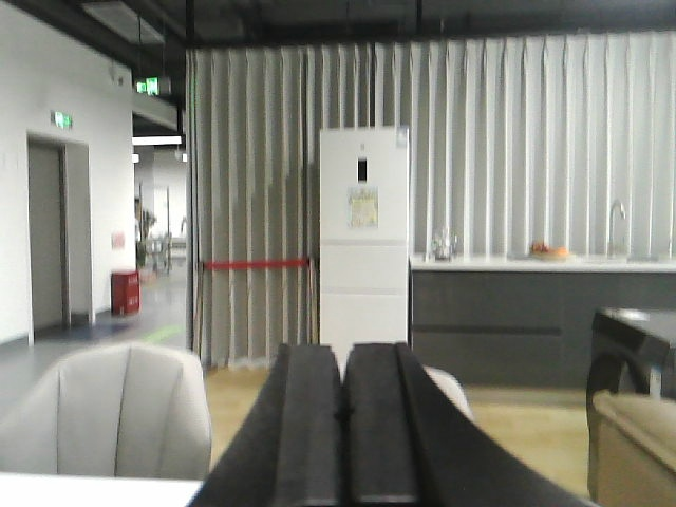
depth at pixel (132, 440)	125 centimetres.
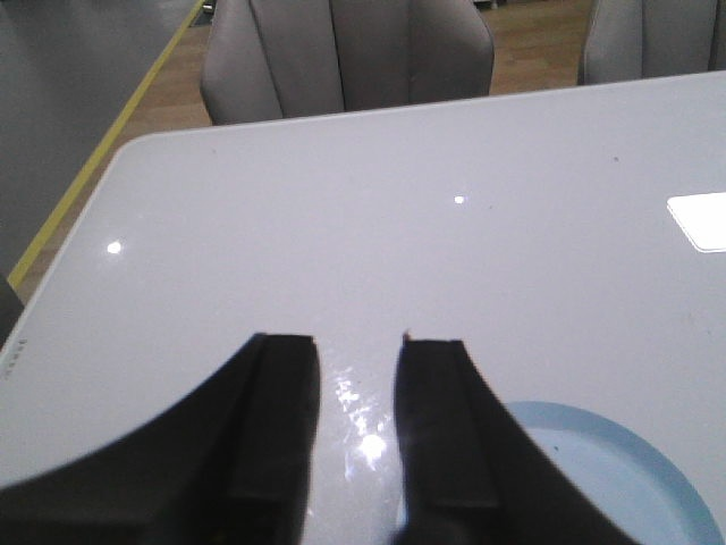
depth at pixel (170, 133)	80 centimetres.
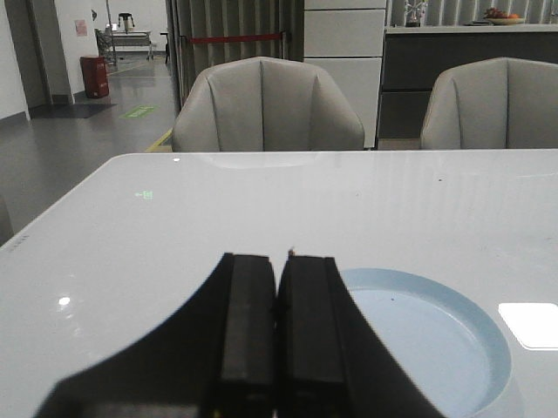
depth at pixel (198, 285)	46 centimetres.
